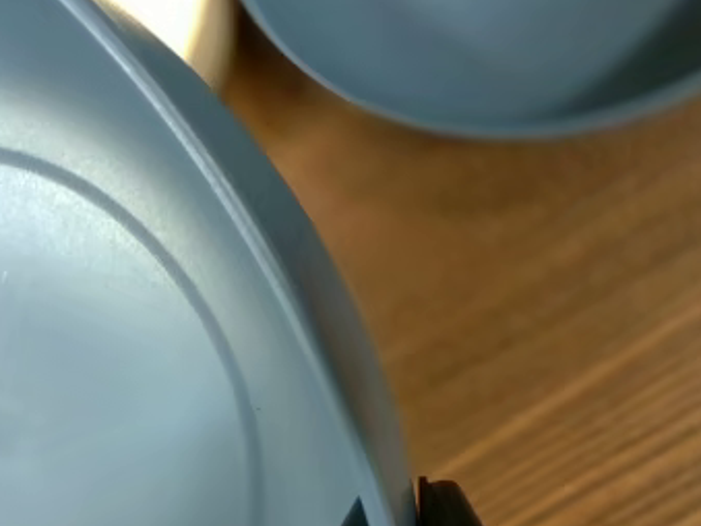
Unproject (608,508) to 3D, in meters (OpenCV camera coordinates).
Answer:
(0.080, 0.076, 0.199)

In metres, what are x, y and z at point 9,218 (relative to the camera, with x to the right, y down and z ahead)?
(-0.060, -0.008, 0.126)

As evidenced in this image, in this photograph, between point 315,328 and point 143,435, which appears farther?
point 143,435

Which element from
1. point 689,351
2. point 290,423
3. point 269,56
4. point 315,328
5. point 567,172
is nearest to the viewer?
point 315,328

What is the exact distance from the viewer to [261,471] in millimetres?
118

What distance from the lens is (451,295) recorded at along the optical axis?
0.226 metres

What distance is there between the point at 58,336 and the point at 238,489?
43mm

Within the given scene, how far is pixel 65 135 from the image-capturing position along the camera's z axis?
11.8cm

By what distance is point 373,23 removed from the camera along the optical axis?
236 millimetres

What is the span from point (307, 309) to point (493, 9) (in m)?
0.194

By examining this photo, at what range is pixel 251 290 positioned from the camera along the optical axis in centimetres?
11.1

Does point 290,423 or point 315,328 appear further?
point 290,423

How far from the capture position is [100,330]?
0.125 metres

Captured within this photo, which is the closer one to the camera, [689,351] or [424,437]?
[689,351]

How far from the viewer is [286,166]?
0.258 meters

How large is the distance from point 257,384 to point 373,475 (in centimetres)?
4.8

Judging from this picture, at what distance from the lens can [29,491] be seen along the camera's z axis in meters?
0.135

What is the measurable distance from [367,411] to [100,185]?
6.8 centimetres

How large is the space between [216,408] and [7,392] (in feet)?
0.140

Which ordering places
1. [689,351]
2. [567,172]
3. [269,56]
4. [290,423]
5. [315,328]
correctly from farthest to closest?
[269,56], [567,172], [689,351], [290,423], [315,328]

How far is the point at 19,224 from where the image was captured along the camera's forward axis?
0.126 meters

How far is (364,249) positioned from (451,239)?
0.105 feet

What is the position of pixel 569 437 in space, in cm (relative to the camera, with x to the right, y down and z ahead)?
(6.9, 5.5, 20.6)
